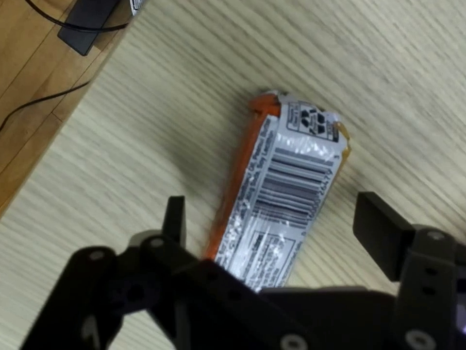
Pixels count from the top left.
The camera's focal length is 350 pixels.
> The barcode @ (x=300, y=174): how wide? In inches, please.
1.0 in
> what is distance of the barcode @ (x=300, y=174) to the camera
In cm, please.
14.2 cm
